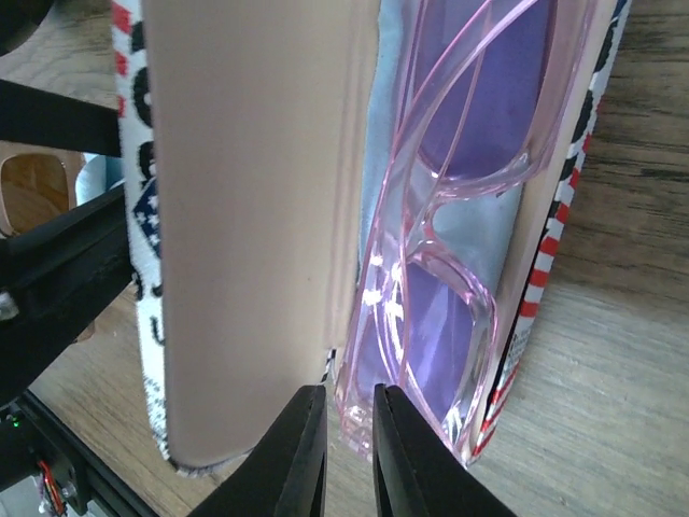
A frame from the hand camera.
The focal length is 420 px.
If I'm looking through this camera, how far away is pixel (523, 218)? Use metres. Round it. 0.10
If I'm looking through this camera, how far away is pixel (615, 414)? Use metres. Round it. 0.12
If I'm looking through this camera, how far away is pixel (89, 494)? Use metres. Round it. 0.39
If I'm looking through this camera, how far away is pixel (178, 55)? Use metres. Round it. 0.08
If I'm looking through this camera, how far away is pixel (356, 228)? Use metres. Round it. 0.12
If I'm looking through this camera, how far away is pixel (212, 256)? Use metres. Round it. 0.09
